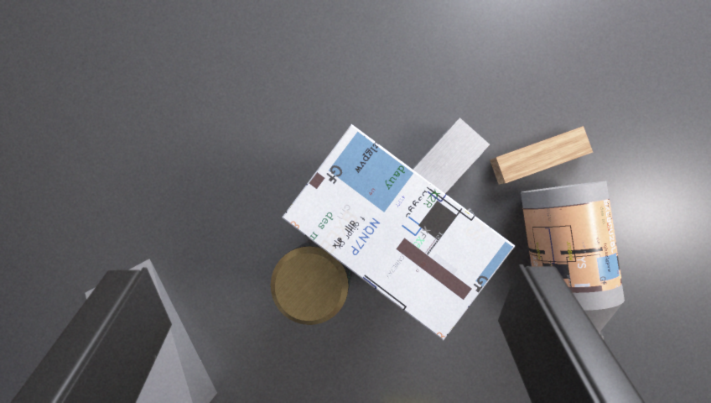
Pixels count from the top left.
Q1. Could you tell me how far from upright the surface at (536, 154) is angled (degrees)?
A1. 90°

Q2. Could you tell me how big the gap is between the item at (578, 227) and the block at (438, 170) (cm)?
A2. 5.3 cm

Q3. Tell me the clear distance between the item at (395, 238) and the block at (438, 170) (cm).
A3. 1.1 cm

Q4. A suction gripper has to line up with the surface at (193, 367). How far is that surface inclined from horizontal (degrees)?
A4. 90°

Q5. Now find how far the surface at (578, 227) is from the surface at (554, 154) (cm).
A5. 8.4 cm

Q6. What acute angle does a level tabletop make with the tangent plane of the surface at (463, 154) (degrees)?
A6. 0°

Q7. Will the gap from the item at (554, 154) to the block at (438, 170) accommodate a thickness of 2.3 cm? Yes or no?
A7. No

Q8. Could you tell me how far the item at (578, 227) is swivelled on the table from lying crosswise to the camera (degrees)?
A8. 82°

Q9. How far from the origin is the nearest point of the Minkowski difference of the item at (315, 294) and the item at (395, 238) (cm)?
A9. 0.6 cm

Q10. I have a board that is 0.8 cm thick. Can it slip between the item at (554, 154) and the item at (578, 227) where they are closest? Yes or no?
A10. Yes

